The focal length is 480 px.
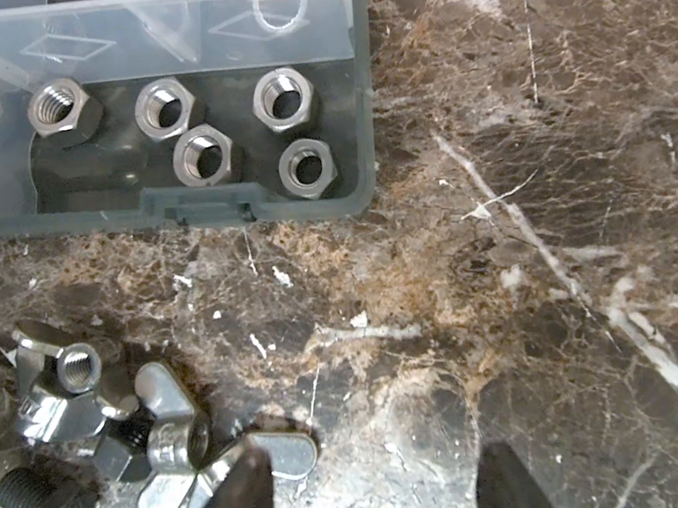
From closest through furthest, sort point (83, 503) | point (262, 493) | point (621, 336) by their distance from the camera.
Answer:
point (262, 493), point (621, 336), point (83, 503)

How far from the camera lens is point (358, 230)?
0.640 feet

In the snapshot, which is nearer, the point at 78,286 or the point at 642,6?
the point at 642,6

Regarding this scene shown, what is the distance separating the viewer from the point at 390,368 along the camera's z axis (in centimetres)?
19.1

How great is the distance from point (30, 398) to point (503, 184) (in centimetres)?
19.7

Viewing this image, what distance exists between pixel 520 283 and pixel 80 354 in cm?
17.2

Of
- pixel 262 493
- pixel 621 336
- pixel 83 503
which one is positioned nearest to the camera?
pixel 262 493

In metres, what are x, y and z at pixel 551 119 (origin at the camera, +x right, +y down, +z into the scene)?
(0.086, -0.051, 0.183)

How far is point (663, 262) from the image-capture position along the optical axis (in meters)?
0.174

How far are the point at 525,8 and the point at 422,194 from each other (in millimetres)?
85

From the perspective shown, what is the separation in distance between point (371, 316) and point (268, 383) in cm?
4.8

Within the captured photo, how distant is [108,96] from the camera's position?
0.706 ft

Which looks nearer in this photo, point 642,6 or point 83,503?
point 642,6

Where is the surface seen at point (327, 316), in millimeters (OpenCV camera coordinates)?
(-3, 22, 196)

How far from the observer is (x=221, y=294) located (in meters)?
0.204

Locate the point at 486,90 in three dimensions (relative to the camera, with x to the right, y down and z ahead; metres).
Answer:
(0.061, -0.063, 0.187)

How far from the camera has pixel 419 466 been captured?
0.618 feet

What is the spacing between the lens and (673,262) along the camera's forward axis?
0.570 ft

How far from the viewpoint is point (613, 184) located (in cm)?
17.8

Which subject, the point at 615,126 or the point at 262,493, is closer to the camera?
the point at 262,493

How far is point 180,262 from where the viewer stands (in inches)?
8.19

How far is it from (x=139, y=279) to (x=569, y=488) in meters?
0.184

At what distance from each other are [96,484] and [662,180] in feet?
0.819
